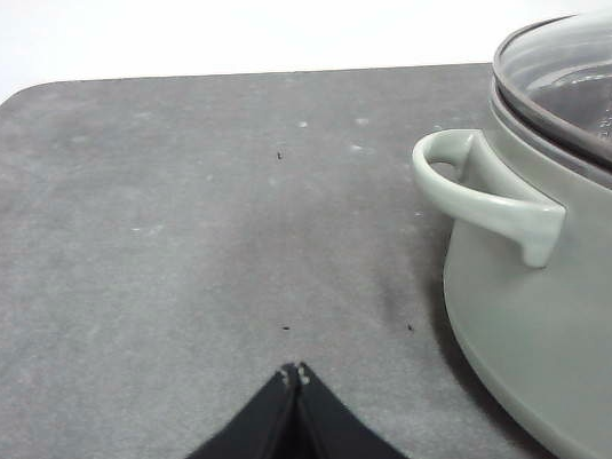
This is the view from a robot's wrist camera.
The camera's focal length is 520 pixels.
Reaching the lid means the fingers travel 16.9 cm to the right, 6.0 cm up and 19.0 cm forward.
